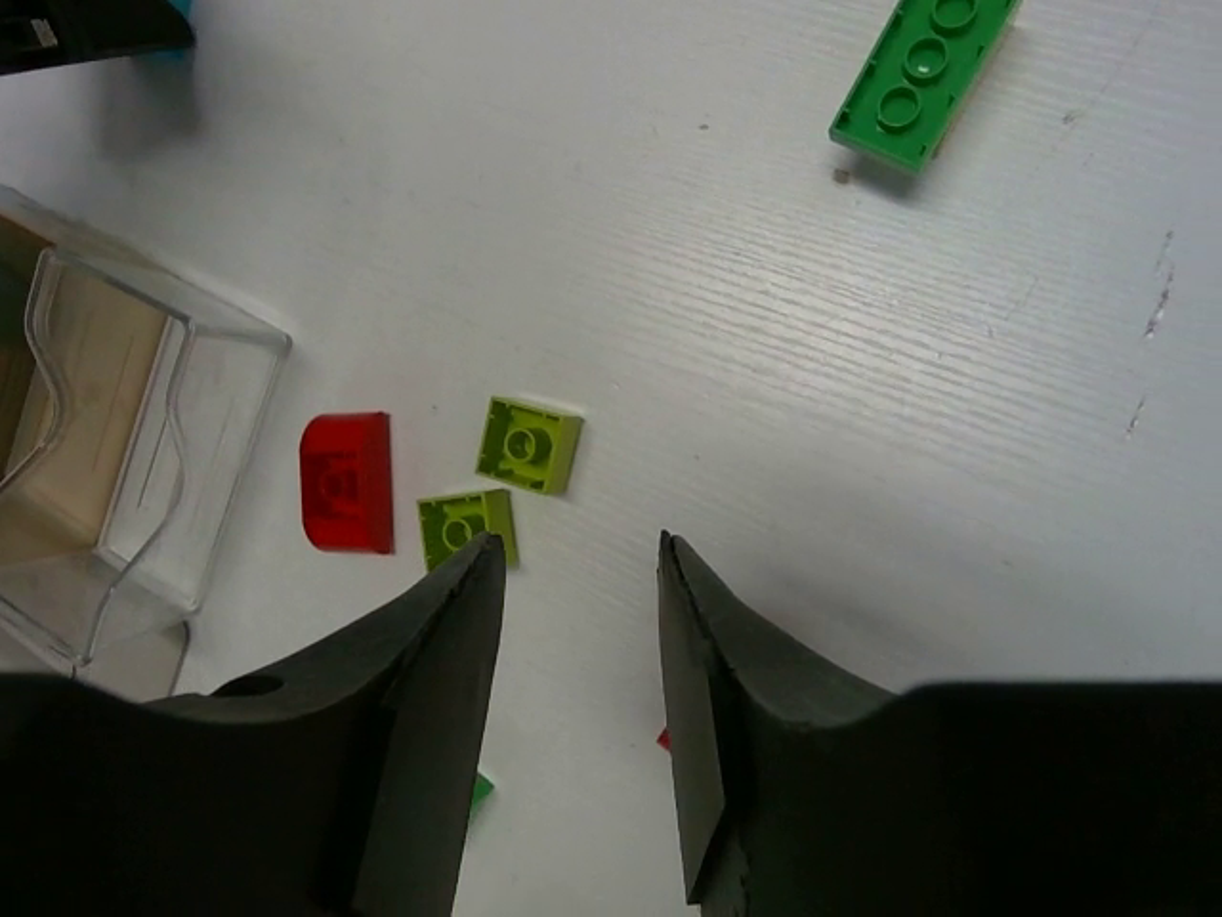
Looking at this picture, how long is the binned red lego at (346, 447) (cm)? -> 5.8
teleop here, will the binned red lego at (346, 447) fit between the pads at 9.3 cm open? -> yes
between the binned red lego at (346, 447) and the green brick at (936, 46) which is further from camera -> binned red lego
